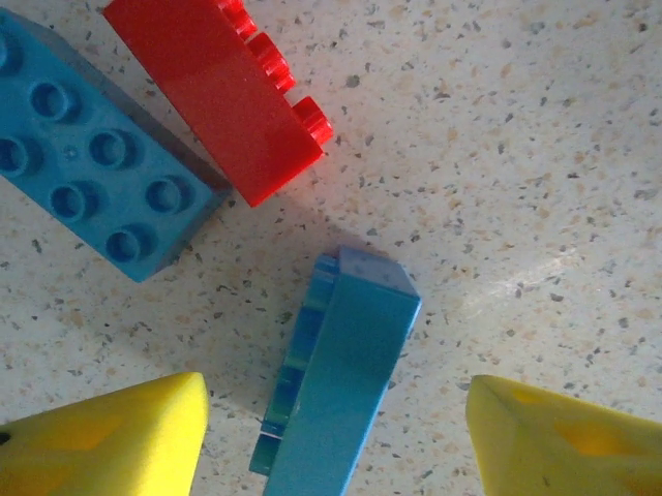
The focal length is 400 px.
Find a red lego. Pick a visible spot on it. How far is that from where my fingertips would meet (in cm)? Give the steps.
Where the fingertips would meet: pixel (336, 395), depth ≈ 9.3 cm
Red lego: pixel (223, 93), depth ≈ 8.0 cm
Forward = object depth - fingertip depth = 8.0 - 9.3 = -1.3 cm
Right of the fingertips ≈ -2.3 cm
Down from the fingertips ≈ -6.5 cm
Straight-line distance = sqrt(forward^2 + right^2 + down^2) = sqrt((-1.3)^2 + (-2.3)^2 + (-6.5)^2) = 7.0 cm
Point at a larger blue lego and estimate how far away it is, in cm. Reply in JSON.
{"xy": [89, 164], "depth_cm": 9.4}
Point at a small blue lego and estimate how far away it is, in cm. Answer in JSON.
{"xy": [341, 383], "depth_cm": 9.2}
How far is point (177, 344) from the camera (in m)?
0.125
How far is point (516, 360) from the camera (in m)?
0.124
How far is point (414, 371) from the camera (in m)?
0.126
